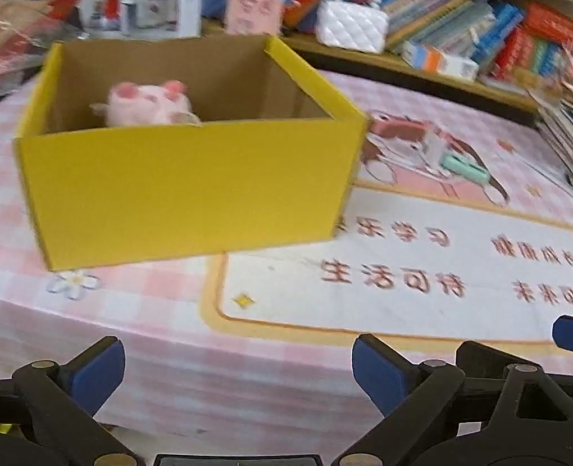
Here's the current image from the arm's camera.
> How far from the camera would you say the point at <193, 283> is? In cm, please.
30.7
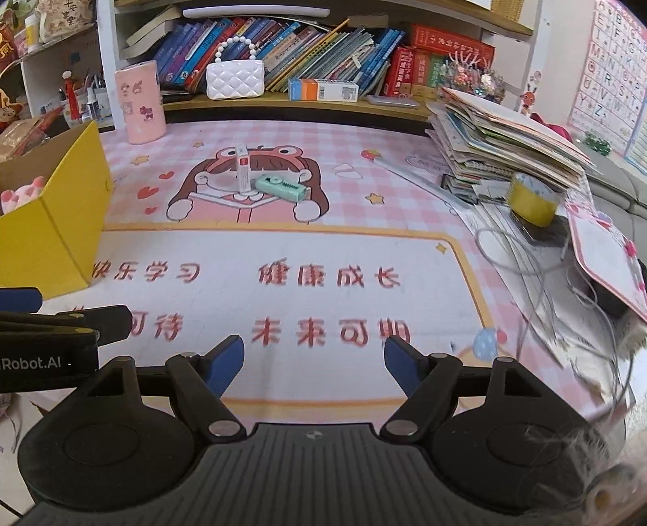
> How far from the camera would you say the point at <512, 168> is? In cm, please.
41.0
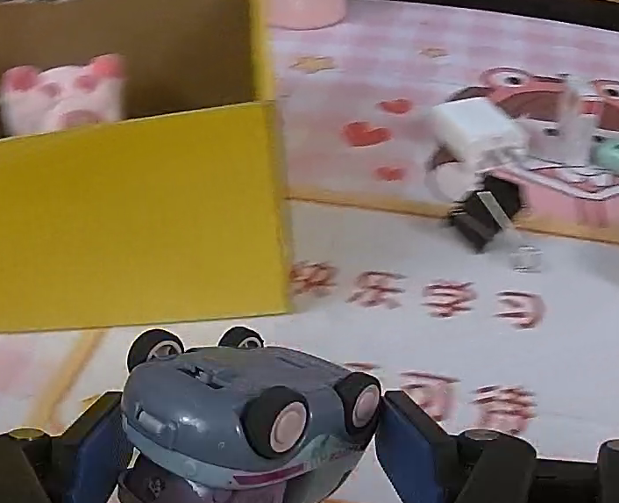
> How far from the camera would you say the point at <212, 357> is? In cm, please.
12.5
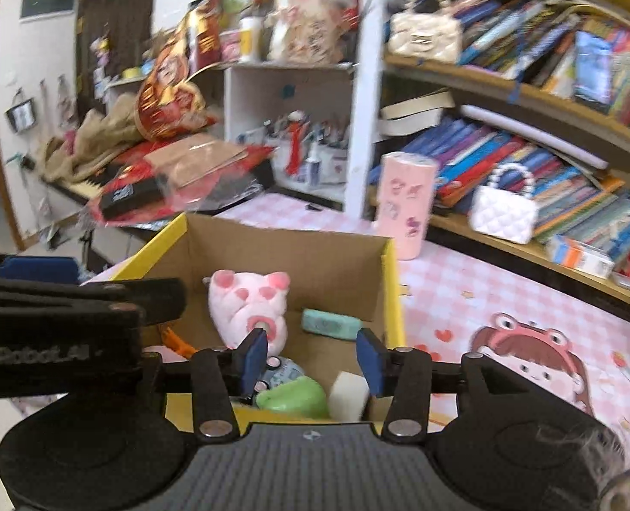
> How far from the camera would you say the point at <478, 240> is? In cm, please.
55.2
